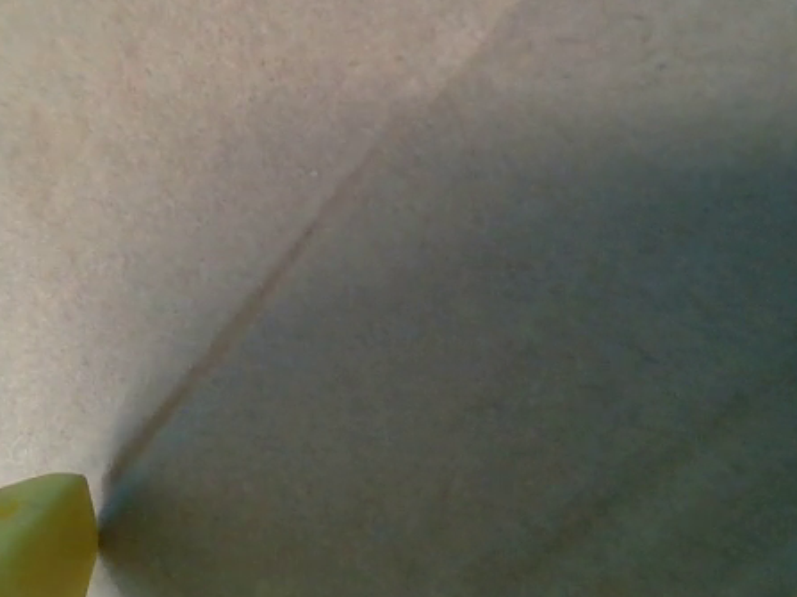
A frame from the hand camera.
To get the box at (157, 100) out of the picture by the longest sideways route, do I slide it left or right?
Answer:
right
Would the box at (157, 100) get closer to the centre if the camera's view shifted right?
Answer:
no
